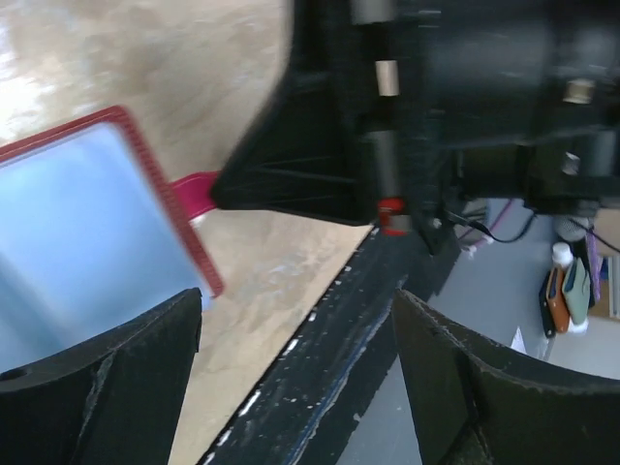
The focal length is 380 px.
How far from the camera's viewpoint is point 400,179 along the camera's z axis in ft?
0.416

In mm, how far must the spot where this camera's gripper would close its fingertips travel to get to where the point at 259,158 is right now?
60

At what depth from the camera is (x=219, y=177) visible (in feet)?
0.569

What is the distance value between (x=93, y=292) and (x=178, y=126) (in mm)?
87

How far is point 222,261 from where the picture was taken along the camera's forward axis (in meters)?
0.212

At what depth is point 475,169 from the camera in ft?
1.169

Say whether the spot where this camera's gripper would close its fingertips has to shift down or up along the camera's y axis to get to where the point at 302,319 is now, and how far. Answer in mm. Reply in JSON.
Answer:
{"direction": "down", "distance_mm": 33}

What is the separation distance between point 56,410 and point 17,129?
4.96 inches

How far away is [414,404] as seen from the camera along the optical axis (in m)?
0.117

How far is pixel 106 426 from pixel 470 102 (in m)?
0.125

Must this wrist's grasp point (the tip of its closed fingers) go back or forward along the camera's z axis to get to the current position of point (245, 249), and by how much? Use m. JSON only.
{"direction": "forward", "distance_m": 0.074}

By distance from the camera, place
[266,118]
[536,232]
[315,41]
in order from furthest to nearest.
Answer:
[536,232]
[266,118]
[315,41]

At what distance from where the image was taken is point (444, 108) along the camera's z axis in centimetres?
11.4

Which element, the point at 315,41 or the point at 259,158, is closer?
the point at 315,41

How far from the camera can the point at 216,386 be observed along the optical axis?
8.56 inches

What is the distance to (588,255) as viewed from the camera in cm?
66.6

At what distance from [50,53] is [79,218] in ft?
0.216

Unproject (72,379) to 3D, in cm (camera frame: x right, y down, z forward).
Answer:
(-4.5, 2.6, 6.8)

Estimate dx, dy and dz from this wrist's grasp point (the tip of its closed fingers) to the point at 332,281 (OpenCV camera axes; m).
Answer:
(0.020, 0.009, 0.133)

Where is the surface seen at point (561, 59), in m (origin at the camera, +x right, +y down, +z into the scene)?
(0.067, -0.048, 0.101)

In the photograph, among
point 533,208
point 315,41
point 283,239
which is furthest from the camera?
point 533,208

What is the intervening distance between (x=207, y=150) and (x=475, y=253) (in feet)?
1.143

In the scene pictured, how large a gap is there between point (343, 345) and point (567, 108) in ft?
0.735

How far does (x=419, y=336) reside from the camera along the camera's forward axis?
0.111m

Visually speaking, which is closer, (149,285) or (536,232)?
(149,285)

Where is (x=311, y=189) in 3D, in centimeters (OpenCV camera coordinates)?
(-0.2, -2.0, 16.5)

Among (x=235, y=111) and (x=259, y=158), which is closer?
(x=259, y=158)
